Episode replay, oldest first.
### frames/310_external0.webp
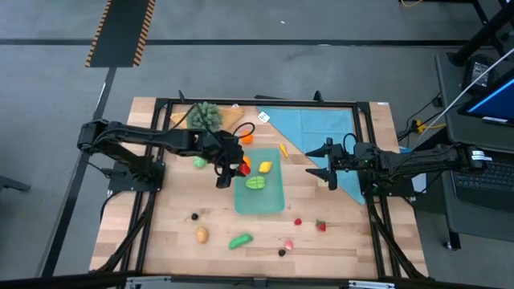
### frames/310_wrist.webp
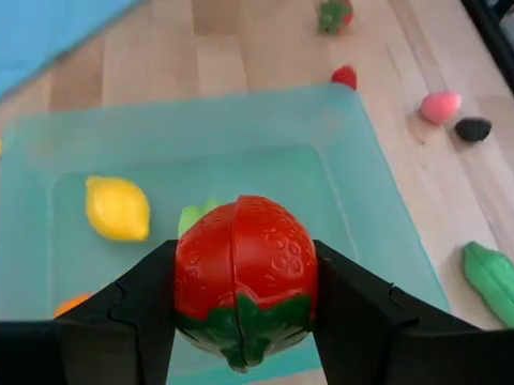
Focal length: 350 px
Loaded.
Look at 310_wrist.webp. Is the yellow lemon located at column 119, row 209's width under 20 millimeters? No.
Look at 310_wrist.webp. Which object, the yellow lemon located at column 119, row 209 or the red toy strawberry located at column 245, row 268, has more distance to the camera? The yellow lemon.
